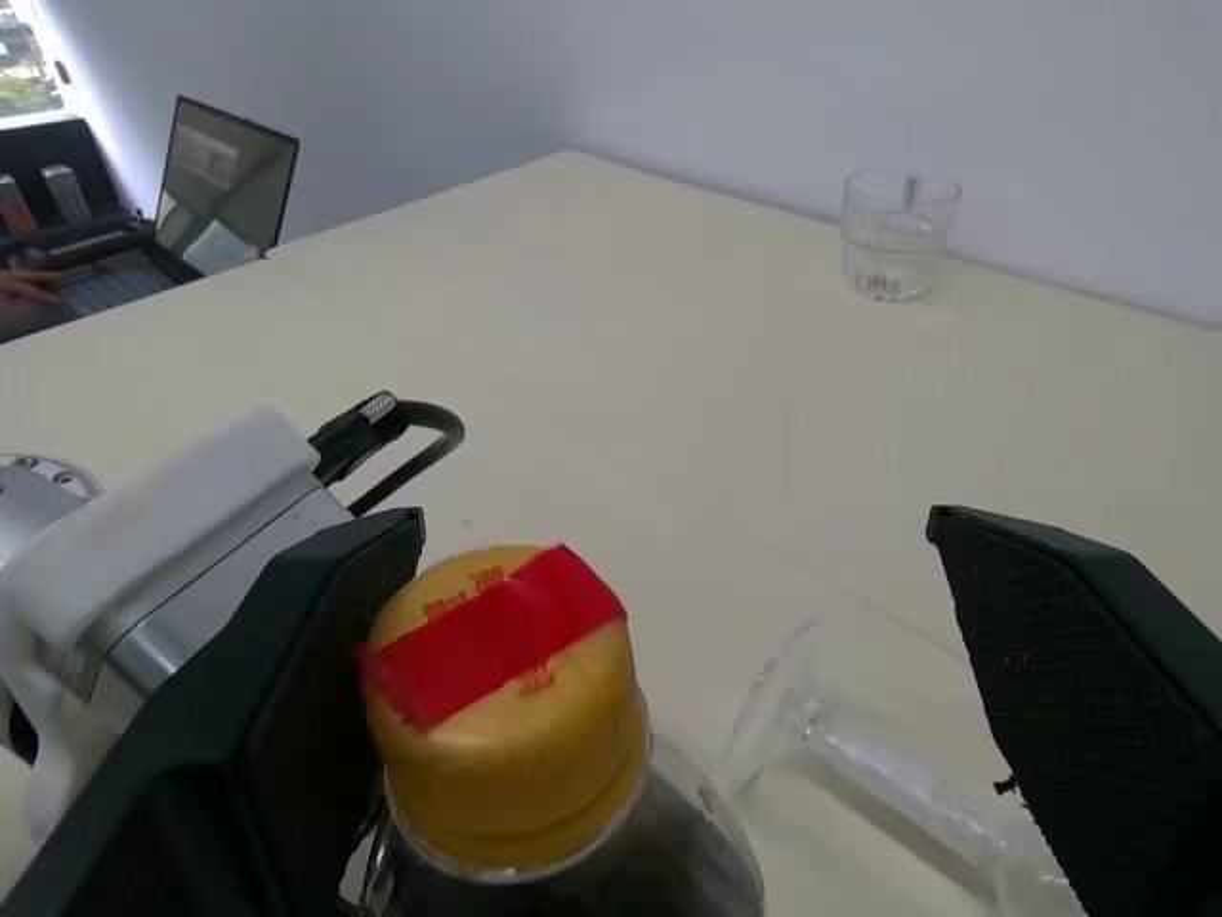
physical length of the red label strip at (520, 621) - 2.5 centimeters
the red label strip at (520, 621) depth estimate - 7.7 centimeters
range to the yellow cap at (510, 784) - 6.7 centimeters
Distance (the red label strip at (520, 621), the yellow cap at (510, 784)) - 1.6 centimeters
